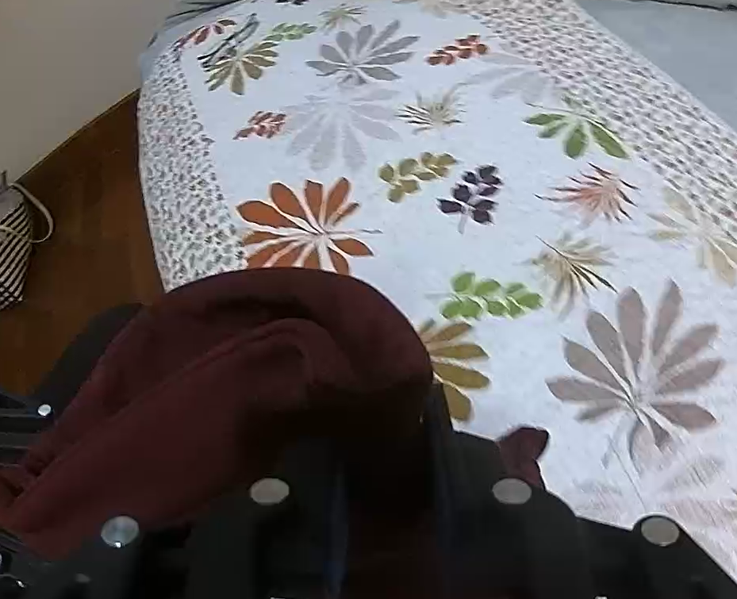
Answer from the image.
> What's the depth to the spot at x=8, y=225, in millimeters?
approximately 1278 mm
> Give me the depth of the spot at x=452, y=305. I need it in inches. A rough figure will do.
approximately 19 in
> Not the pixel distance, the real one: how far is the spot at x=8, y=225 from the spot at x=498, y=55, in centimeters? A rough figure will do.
approximately 153 cm
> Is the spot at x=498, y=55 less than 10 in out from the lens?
no
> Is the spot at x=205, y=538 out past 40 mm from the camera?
yes
